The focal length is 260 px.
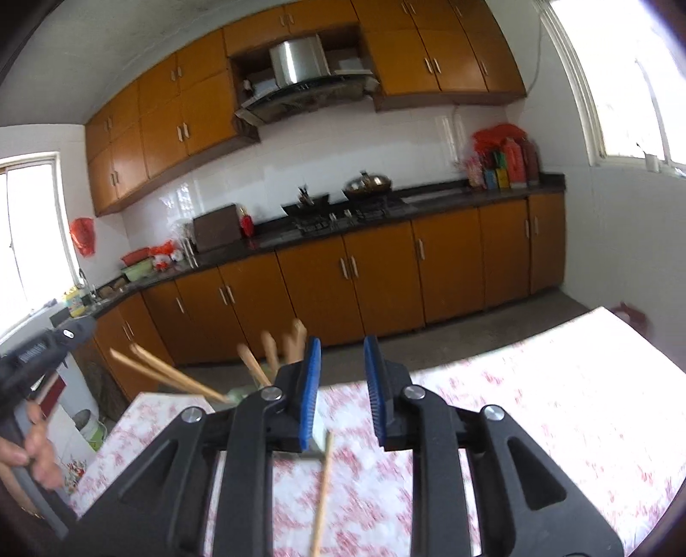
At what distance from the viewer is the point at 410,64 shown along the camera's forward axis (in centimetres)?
118.4

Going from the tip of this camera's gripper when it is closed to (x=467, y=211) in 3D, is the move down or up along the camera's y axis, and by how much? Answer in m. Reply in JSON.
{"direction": "up", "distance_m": 0.415}

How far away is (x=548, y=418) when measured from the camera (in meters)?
0.255

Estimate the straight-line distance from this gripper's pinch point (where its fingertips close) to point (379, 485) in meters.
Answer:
0.266

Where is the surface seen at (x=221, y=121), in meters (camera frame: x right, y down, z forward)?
(-0.758, -0.994, 1.315)

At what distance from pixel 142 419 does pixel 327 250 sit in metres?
1.160

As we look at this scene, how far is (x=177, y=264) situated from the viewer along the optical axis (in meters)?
1.738

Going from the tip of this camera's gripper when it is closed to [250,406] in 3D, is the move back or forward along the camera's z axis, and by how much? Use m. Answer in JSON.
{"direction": "back", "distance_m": 0.057}

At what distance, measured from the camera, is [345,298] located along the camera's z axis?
58.88 inches

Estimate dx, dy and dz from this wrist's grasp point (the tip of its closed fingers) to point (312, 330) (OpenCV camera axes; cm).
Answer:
(-18.1, 26.9, 144.3)

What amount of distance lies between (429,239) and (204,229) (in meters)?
1.637

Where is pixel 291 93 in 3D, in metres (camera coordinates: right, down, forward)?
(-0.288, -1.068, 1.217)

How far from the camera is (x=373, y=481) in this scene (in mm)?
268

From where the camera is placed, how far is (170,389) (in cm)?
145.4

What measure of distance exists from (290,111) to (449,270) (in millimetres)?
1458

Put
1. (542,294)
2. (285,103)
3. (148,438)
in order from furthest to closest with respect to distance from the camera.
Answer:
(542,294)
(285,103)
(148,438)

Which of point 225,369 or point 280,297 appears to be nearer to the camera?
point 280,297

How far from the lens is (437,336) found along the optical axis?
4.946ft

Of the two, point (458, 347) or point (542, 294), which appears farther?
point (542, 294)

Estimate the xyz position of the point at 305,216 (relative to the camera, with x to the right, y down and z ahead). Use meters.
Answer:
(-0.222, -0.389, 1.577)

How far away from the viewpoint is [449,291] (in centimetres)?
147.5

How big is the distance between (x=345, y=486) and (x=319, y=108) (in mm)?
1988

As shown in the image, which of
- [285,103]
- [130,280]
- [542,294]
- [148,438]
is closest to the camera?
[148,438]

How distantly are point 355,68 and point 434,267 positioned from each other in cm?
156.2

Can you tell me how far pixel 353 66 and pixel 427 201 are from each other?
3.912ft

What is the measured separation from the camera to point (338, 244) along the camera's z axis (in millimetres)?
1388

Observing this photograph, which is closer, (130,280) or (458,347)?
(458,347)
